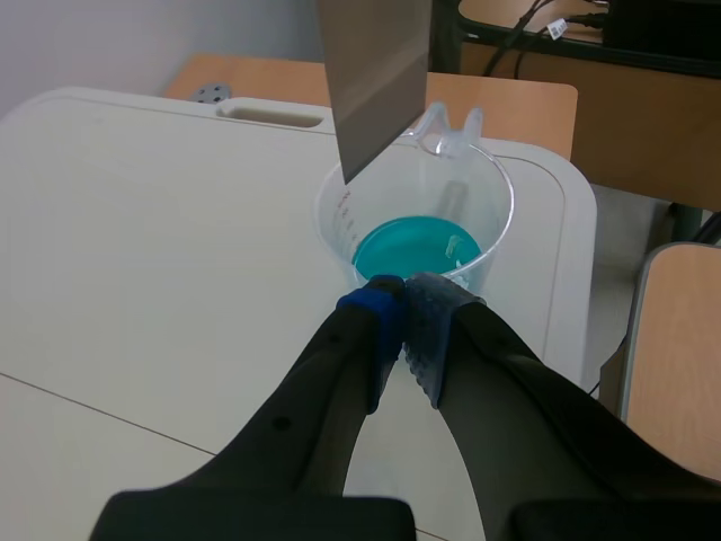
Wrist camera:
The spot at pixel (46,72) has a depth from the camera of 59.6 centimetres.
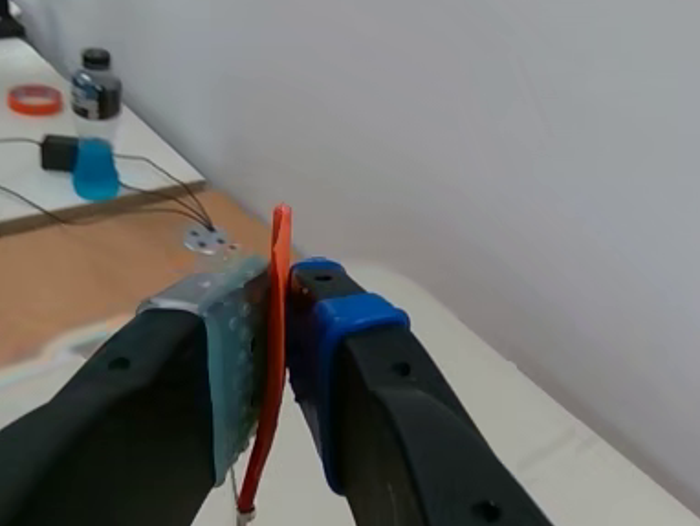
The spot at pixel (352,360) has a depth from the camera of 9.4 centimetres.
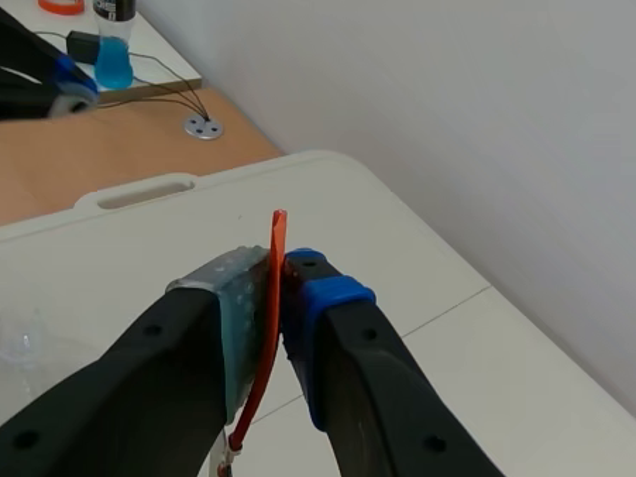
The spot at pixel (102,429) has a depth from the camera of 6.8 centimetres.
